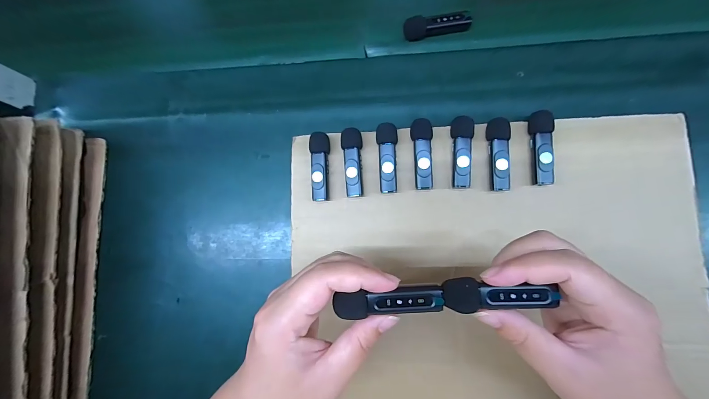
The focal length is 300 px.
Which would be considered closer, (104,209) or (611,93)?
(611,93)

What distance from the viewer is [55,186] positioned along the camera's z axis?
274mm

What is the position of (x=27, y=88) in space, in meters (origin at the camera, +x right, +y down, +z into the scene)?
(-0.350, -0.119, 0.319)

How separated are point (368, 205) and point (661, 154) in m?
0.25

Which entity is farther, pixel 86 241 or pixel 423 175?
pixel 86 241

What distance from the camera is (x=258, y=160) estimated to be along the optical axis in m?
0.30

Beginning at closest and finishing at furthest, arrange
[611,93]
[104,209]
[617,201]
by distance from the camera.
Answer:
1. [617,201]
2. [611,93]
3. [104,209]

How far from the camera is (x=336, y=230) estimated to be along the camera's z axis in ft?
0.94

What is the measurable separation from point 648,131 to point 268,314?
0.34m

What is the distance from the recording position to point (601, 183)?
0.846ft

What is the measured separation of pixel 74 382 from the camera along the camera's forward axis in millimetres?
288

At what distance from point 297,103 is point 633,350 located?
313mm

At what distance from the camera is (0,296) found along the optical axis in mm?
236

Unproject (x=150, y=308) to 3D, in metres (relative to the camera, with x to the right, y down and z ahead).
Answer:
(-0.203, 0.108, 0.297)

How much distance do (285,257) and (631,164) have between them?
0.32 metres

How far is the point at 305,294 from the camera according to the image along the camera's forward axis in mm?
163

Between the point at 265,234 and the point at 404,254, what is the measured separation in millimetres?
136

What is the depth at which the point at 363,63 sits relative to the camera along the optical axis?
31.8 centimetres

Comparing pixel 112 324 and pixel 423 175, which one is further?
pixel 112 324

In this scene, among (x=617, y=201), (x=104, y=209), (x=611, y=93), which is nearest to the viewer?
(x=617, y=201)

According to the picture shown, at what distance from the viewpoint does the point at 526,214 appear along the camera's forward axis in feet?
0.88

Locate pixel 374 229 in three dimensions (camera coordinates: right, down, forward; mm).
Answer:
(18, 28, 281)

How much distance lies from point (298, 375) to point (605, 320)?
0.16 m
